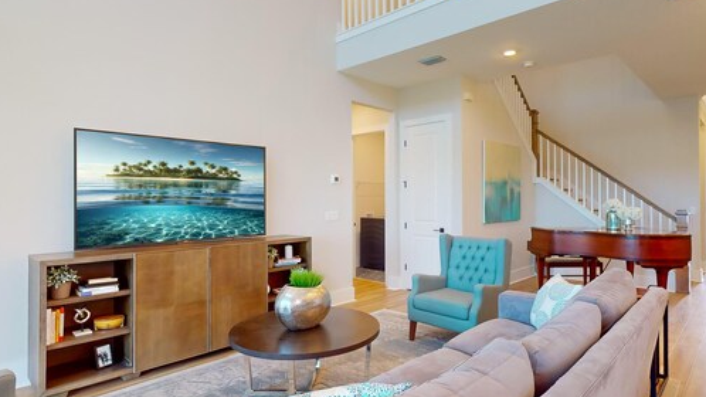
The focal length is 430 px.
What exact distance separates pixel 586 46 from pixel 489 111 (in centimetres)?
192

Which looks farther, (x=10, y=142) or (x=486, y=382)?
(x=10, y=142)

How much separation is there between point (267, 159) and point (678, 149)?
644cm

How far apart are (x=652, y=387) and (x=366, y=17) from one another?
4.72 metres

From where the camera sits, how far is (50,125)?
125 inches

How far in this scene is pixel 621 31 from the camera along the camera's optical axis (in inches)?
155

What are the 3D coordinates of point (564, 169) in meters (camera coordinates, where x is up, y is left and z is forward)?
(0.51, -3.67, 7.55)

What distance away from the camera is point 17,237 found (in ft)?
10.0

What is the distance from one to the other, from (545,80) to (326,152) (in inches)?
213

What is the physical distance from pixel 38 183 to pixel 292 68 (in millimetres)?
2661

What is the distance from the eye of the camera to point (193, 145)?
379 cm

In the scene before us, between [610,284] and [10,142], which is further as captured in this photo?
[10,142]

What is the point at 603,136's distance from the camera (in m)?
7.69

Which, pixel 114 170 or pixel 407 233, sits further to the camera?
pixel 407 233

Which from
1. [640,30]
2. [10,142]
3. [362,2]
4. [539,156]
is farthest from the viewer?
[539,156]

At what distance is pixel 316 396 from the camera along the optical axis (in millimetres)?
1156

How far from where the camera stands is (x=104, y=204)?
3.27m

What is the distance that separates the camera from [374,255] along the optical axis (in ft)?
24.2

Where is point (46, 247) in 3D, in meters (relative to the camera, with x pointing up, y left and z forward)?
(-0.36, 2.27, 3.17)

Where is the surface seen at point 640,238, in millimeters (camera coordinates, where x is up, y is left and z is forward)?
(-387, -2769, 4224)

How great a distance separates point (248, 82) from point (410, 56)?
1738 mm

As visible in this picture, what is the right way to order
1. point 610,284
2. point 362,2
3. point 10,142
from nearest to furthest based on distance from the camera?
point 610,284
point 10,142
point 362,2

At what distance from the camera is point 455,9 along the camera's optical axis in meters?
3.98
